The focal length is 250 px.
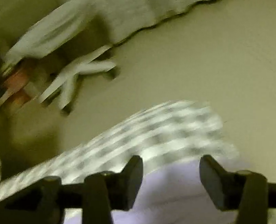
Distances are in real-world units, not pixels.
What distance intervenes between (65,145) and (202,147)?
1030mm

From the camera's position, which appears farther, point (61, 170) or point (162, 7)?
point (162, 7)

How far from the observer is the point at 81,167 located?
272 mm

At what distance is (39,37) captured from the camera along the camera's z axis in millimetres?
1099

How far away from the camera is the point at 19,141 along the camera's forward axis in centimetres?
144.5

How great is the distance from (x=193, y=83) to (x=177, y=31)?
568 mm

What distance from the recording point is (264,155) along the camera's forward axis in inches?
24.56

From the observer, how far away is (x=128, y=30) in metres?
1.69

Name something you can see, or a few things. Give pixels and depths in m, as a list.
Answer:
- checkered cloth (154,130): 0.260 m

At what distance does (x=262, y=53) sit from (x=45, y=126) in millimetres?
1190

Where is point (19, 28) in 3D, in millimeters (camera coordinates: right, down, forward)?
(-728, -490, 1363)

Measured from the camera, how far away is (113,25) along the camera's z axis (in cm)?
166.1

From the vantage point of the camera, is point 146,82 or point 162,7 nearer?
point 146,82

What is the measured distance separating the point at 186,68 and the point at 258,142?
0.56 meters

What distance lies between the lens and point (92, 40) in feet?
5.53

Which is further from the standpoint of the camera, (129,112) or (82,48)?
(82,48)

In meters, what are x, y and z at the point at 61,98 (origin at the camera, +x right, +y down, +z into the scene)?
(-0.429, -0.070, 1.382)

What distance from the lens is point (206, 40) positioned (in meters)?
1.22
